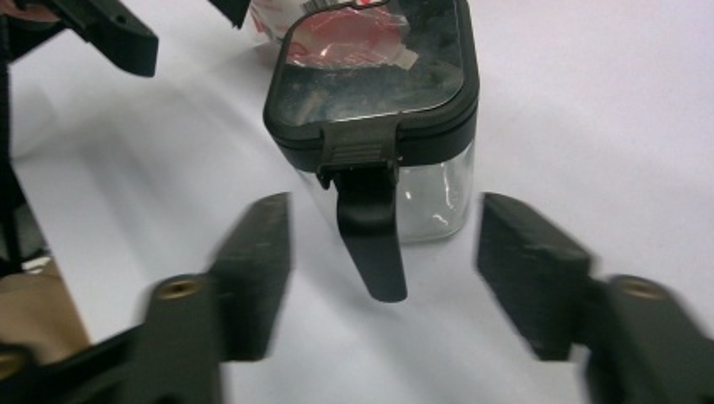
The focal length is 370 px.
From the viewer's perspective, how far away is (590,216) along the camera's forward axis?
0.168 m

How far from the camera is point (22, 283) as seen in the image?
27.1cm

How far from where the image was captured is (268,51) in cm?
30.2

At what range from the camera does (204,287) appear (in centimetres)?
6.6

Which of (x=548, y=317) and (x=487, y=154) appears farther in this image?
(x=487, y=154)

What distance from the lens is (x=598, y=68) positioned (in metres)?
0.212

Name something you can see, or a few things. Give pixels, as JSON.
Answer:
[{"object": "clear container", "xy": [388, 110]}]

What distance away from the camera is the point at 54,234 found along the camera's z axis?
251 millimetres

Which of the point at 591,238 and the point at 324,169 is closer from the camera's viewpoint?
the point at 324,169

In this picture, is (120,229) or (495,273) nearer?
(495,273)

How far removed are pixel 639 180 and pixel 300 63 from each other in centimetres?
16.4

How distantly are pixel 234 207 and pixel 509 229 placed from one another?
178mm

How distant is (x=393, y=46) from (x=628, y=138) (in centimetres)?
13.7

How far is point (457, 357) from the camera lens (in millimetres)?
151

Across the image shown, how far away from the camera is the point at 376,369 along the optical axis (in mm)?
156

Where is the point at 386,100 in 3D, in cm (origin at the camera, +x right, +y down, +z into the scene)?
(1.0, -3.3, 11.8)

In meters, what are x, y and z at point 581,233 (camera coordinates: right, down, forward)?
(0.102, 0.014, 0.165)

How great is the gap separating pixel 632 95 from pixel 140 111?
344mm
